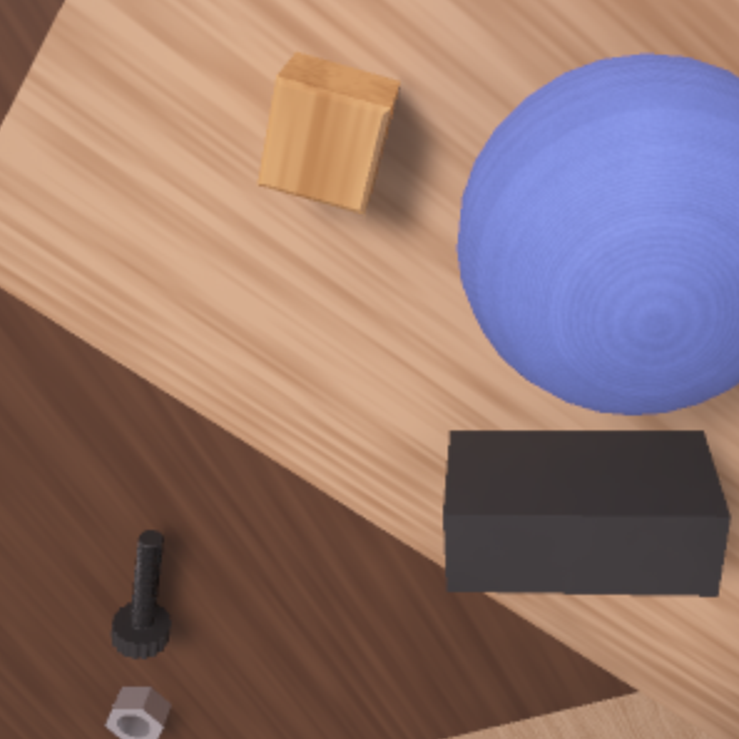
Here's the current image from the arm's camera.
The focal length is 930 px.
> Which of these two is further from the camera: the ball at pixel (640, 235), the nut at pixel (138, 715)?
the nut
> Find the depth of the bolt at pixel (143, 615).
30.4 cm
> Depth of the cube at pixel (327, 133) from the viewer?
20.0 cm
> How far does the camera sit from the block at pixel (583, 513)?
23.0 cm
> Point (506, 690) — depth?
32.2 cm
